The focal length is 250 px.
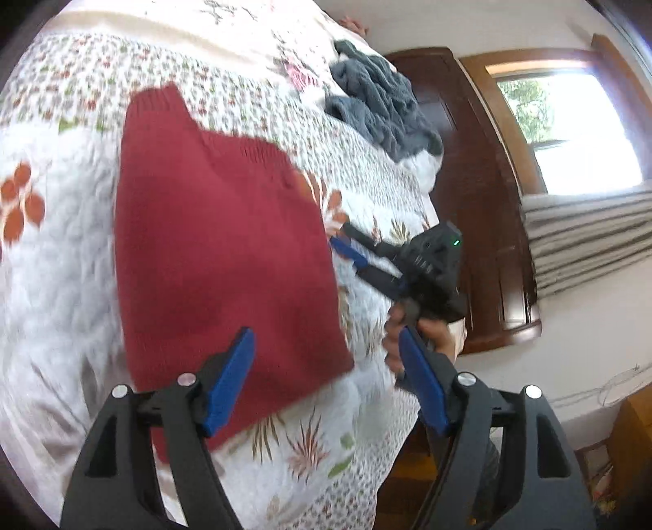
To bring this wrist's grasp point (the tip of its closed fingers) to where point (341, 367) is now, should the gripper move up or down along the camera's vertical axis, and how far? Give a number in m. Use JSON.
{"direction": "down", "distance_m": 0.092}

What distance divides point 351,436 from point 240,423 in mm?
209

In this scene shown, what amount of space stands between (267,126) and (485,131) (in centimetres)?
127.7

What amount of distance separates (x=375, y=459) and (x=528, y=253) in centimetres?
117.6

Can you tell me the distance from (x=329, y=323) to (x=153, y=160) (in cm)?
25.8

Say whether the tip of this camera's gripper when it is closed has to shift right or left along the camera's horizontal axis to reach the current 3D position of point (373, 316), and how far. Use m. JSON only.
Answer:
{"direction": "right", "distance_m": 0.082}

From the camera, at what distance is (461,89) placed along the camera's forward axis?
101.0cm

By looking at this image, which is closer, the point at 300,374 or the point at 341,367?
the point at 300,374

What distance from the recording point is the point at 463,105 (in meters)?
1.02

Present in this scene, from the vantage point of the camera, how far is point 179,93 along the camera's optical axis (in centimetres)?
19.3

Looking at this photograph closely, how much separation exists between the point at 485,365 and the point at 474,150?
44.30 inches

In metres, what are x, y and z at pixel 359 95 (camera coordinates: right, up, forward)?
(0.100, 0.534, 0.636)

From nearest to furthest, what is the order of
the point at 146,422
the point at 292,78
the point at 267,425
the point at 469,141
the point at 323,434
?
the point at 146,422 → the point at 267,425 → the point at 323,434 → the point at 292,78 → the point at 469,141

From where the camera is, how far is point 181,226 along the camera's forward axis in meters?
0.17

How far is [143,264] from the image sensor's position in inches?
5.68

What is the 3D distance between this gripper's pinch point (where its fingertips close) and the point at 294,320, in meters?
0.13

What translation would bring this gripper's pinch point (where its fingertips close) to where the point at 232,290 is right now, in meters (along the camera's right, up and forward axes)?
(-0.081, 0.016, 0.073)

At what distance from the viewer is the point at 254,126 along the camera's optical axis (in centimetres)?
29.0

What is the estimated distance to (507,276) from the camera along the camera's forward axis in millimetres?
1005

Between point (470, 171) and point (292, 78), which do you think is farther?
point (470, 171)

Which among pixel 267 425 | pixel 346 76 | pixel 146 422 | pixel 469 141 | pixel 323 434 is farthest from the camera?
pixel 469 141

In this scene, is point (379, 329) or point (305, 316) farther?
point (379, 329)

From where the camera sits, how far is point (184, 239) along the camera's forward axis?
17.3 centimetres

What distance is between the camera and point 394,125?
0.76m

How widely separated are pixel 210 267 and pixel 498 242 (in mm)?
1250

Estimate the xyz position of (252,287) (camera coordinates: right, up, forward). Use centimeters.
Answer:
(-6.8, -1.8, 22.2)

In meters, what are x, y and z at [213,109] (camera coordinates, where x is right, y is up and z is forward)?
(-0.141, 0.197, 0.241)
